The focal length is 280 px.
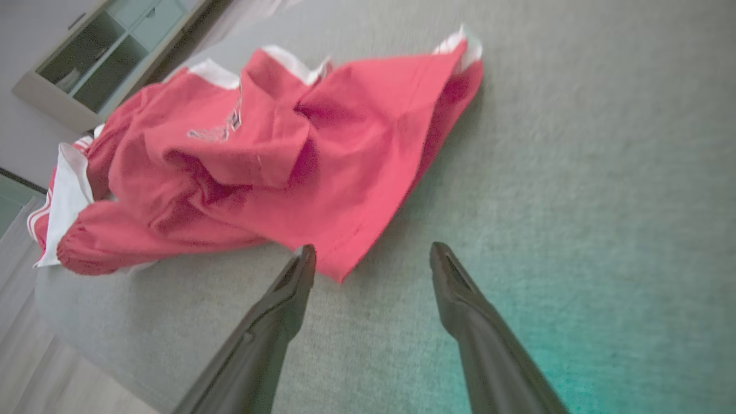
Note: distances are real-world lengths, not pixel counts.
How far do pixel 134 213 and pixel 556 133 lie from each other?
8.17 inches

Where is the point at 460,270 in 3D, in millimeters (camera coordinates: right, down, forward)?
(29, 13, 89)

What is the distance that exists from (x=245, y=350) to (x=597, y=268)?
10.6 cm

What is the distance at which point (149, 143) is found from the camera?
0.462 ft

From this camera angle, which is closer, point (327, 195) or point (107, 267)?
point (327, 195)

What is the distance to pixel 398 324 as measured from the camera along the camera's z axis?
0.111 metres

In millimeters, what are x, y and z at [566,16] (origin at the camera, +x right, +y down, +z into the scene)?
(92, -99, 126)

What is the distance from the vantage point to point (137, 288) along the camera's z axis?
0.213 m

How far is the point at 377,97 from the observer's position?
0.135 meters

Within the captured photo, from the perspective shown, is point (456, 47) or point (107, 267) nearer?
point (456, 47)

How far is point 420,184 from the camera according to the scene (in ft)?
0.416

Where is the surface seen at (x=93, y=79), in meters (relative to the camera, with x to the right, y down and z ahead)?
(-1.586, -0.868, 1.550)

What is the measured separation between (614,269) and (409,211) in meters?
0.073

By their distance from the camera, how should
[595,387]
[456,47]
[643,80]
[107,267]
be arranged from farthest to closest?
1. [107,267]
2. [456,47]
3. [643,80]
4. [595,387]

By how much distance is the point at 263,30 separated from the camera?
29.3 centimetres

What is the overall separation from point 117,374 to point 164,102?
0.686ft

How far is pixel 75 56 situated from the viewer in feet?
4.900

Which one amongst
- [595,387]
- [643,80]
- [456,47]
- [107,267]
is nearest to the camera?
[595,387]

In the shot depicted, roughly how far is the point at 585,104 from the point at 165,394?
0.265m

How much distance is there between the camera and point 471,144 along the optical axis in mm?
122

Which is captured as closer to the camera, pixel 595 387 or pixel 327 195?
pixel 595 387

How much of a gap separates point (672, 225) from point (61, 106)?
91.90 inches

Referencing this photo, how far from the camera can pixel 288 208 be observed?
142mm
